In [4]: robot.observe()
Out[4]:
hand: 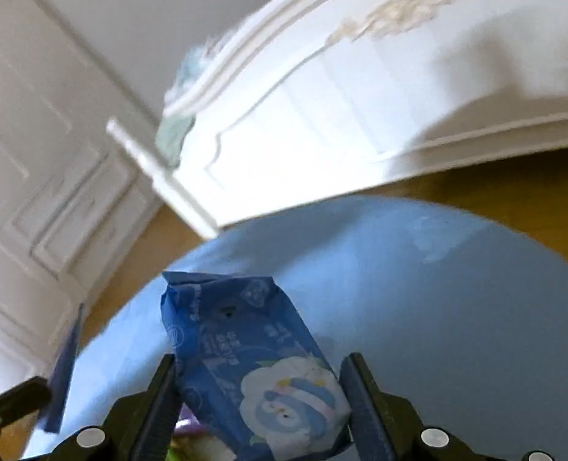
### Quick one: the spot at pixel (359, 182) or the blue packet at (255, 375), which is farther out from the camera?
The spot at pixel (359, 182)

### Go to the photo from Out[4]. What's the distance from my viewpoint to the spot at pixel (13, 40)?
1.77m

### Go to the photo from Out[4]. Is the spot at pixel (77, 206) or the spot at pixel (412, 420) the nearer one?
The spot at pixel (412, 420)

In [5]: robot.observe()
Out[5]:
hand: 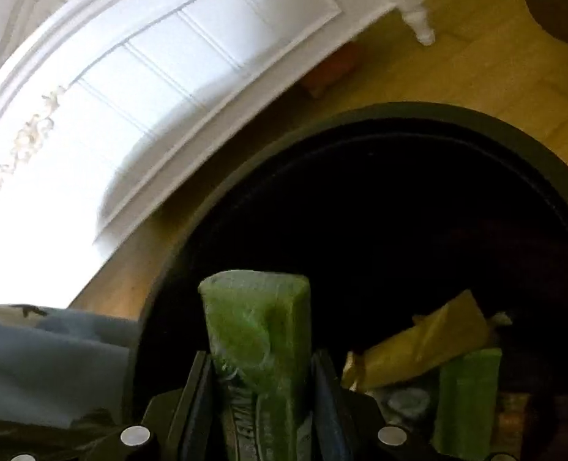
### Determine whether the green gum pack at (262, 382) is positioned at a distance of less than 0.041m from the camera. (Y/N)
N

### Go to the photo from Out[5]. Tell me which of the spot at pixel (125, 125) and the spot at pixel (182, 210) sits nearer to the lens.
The spot at pixel (125, 125)

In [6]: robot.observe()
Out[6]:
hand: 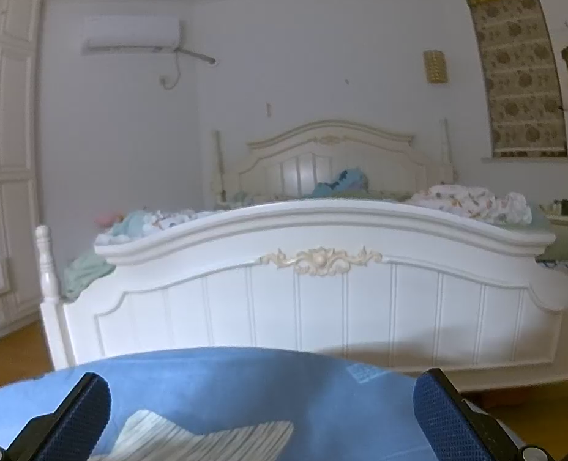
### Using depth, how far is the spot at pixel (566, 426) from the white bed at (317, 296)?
0.96m

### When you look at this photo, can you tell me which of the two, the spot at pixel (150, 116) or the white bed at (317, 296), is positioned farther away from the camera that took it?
The spot at pixel (150, 116)

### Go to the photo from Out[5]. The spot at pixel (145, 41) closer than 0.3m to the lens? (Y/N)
N

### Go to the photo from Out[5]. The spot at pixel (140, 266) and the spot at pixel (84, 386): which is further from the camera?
The spot at pixel (140, 266)

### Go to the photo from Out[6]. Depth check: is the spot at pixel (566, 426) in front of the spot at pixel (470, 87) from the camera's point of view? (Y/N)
Y

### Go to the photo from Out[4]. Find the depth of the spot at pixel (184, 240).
1.85m

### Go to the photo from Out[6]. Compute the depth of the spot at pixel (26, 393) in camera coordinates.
0.31m

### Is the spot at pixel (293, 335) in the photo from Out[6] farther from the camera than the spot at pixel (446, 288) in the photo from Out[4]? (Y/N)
Y

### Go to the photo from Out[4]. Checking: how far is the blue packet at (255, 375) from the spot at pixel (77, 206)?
2.29m

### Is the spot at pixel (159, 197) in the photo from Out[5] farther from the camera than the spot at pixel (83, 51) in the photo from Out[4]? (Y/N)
N

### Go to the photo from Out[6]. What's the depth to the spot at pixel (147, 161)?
2.86m

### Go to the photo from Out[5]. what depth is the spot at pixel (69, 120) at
0.76m

